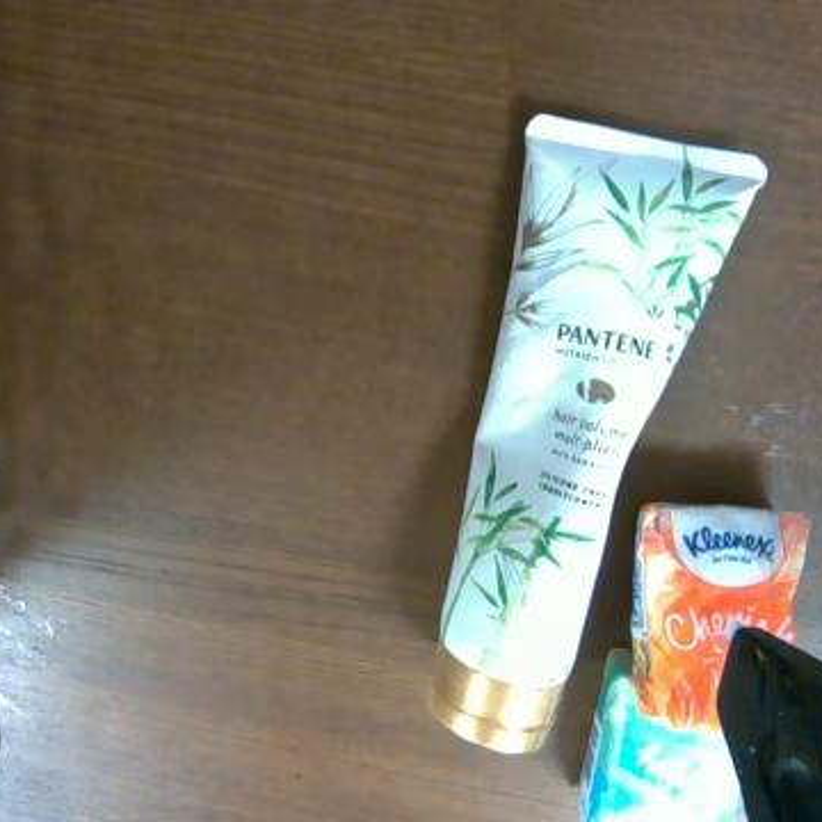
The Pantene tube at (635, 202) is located 192 millimeters from the end effector's fingertips.
